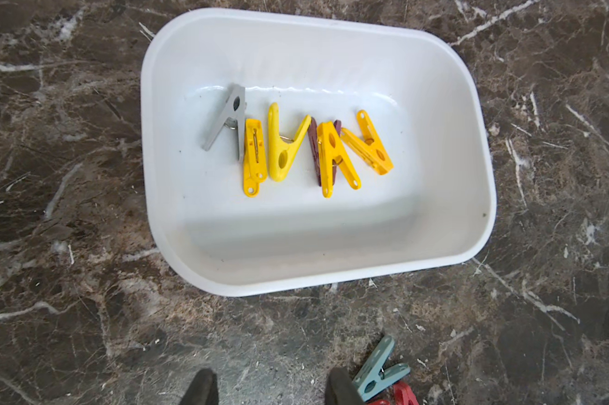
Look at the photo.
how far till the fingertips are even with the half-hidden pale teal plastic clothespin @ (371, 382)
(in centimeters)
10.0 cm
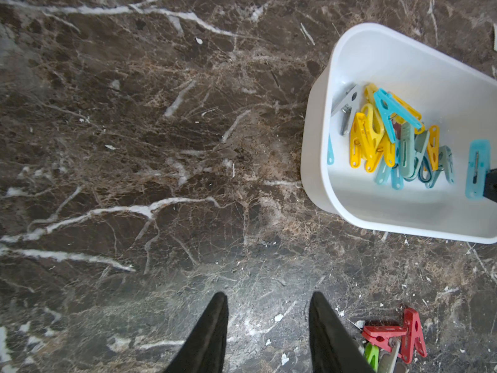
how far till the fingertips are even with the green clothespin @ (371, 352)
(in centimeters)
6.6 cm
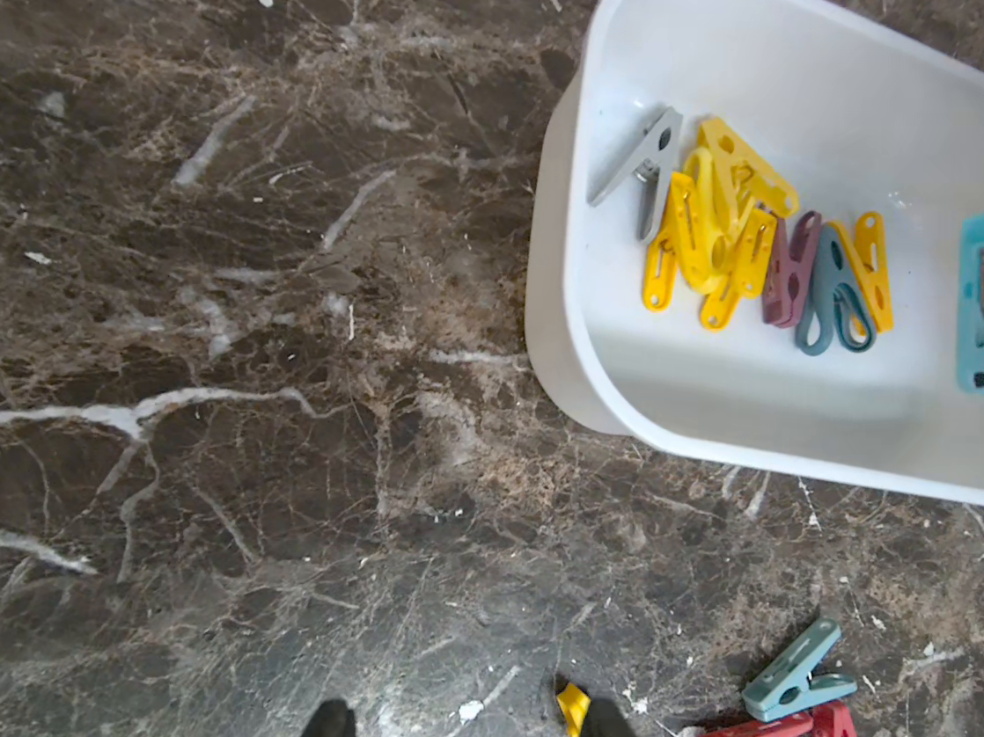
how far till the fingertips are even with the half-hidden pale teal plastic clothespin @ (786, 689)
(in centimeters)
11.1 cm
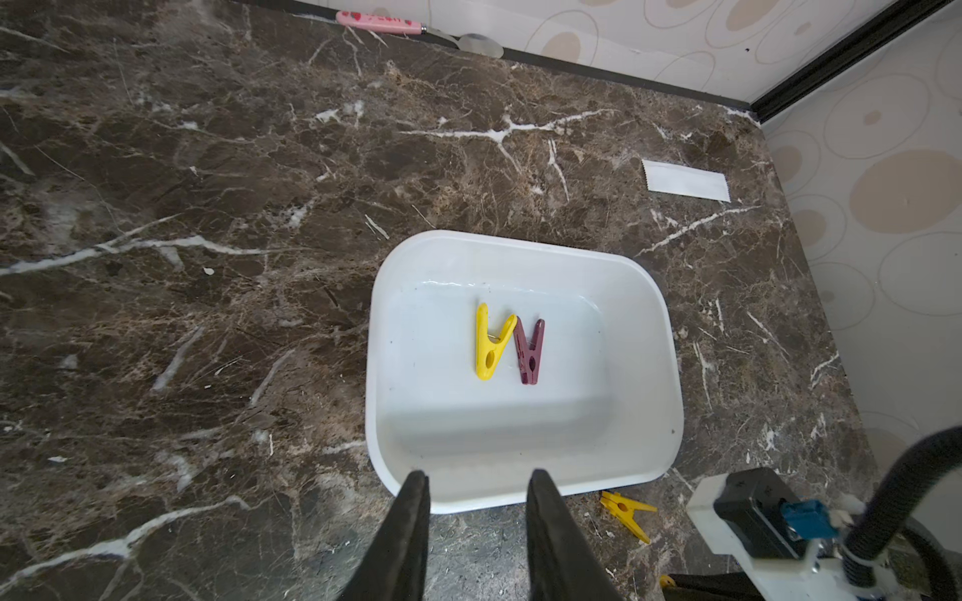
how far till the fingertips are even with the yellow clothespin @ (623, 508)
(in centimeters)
12.5 cm
